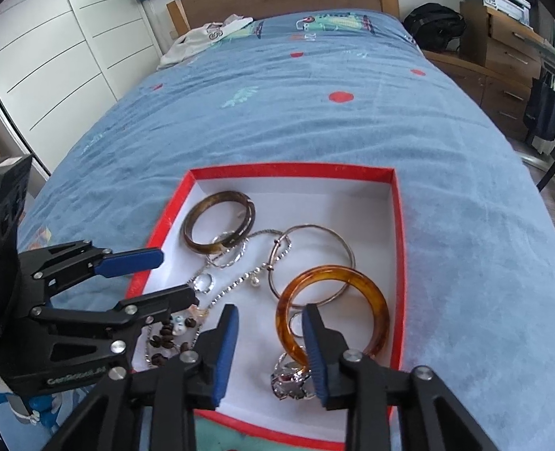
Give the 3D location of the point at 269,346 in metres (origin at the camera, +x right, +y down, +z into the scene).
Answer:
(-0.005, 0.085, 0.157)

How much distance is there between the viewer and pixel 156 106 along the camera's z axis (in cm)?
55.1

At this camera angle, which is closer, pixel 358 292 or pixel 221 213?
pixel 358 292

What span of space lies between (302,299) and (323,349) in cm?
9.4

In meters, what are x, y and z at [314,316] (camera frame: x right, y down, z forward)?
(0.017, 0.040, 0.102)

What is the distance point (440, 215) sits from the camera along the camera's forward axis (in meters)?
0.182

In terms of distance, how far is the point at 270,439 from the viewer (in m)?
0.095

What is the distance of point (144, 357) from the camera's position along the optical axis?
0.544 feet

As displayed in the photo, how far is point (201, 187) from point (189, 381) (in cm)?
22.0

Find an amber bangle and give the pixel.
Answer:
(333, 309)

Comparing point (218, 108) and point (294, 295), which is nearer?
point (294, 295)

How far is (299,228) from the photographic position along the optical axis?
21.0 cm

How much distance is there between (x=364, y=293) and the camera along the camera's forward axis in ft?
0.519

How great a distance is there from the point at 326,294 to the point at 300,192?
103 mm

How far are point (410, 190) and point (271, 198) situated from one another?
137mm

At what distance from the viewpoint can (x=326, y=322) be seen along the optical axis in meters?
0.158

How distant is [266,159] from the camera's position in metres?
0.280

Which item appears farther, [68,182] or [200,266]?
[68,182]
